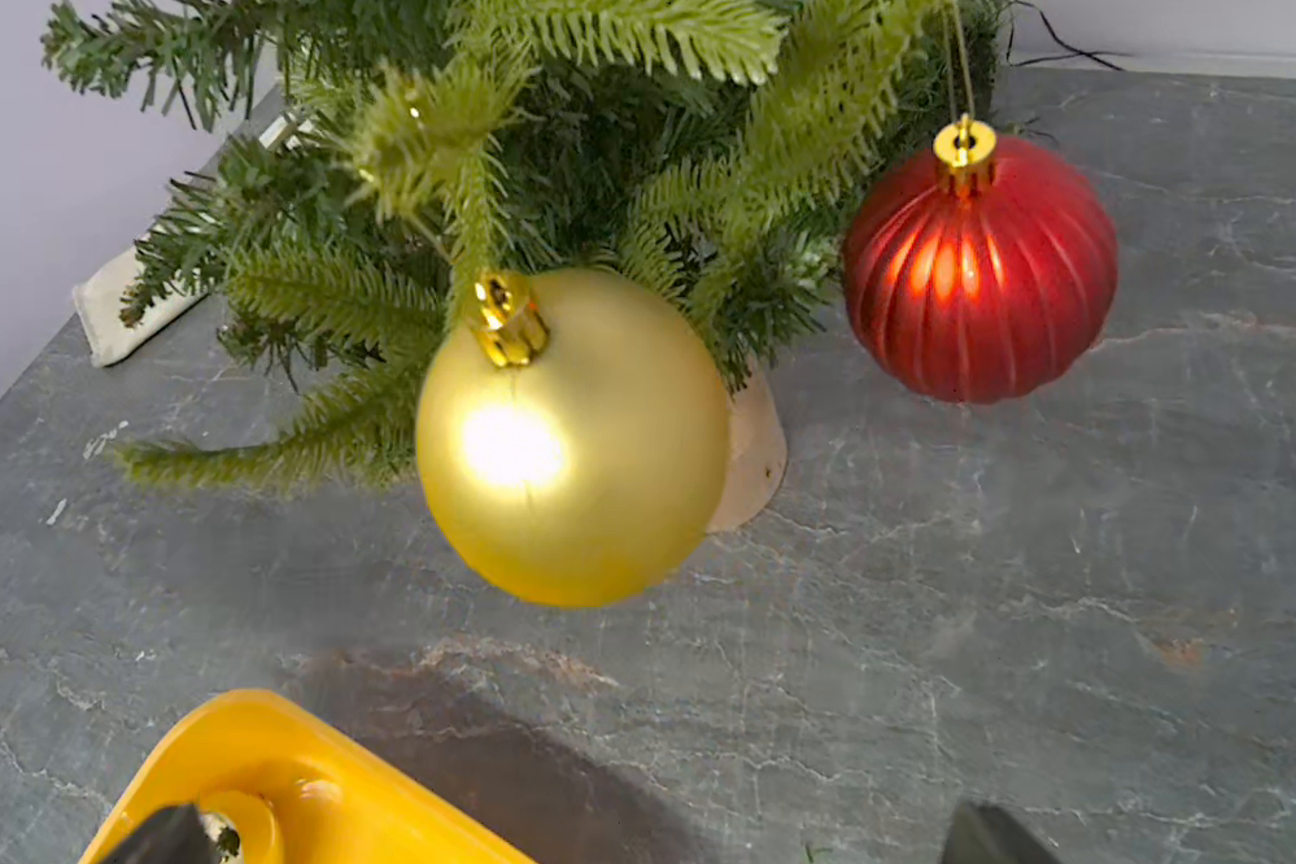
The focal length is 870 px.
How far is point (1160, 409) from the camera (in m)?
0.375
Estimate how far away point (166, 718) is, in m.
0.473
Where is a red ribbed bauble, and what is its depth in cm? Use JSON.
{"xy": [980, 240], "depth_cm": 17.6}
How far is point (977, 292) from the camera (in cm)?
17.7
